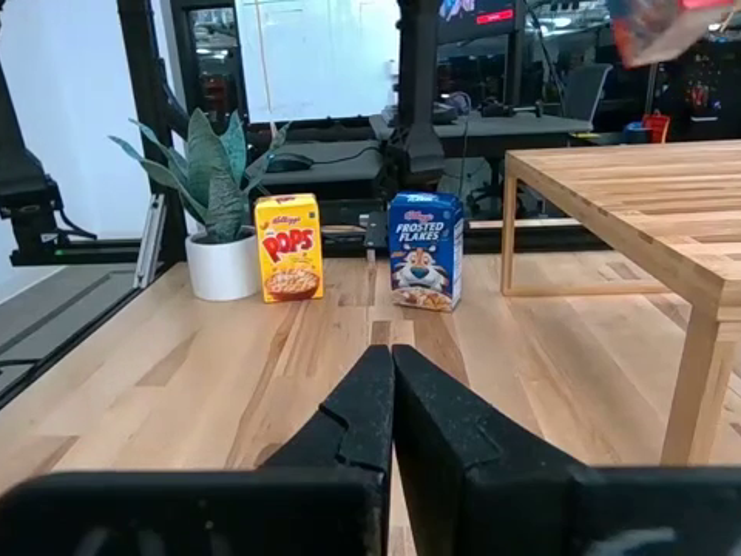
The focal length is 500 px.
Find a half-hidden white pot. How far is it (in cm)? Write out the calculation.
Location: (223, 263)
Opposite edges: (221, 244), (226, 301)
Size in pixels = √((226 - 221)² + (301 - 244)²) = 57 px
Actual size ≈ 7.3 cm
Distance from the camera = focal length · actual size / size in pixels = 500 · 7.3 / 57 = 64.0 cm
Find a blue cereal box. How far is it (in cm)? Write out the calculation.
Location: (425, 213)
Opposite edges: (426, 193), (426, 308)
Size in pixels = 308 - 193 = 115 px
Actual size ≈ 12.9 cm
Distance from the camera = focal length · actual size / size in pixels = 500 · 12.9 / 115 = 56.1 cm
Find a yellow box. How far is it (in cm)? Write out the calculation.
Location: (287, 218)
Opposite edges: (285, 195), (293, 299)
Size in pixels = √((293 - 285)² + (299 - 195)²) = 104 px
Actual size ≈ 12.8 cm
Distance from the camera = focal length · actual size / size in pixels = 500 · 12.8 / 104 = 61.5 cm
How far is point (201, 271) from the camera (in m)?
0.629
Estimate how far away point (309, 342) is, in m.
0.520
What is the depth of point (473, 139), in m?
1.084
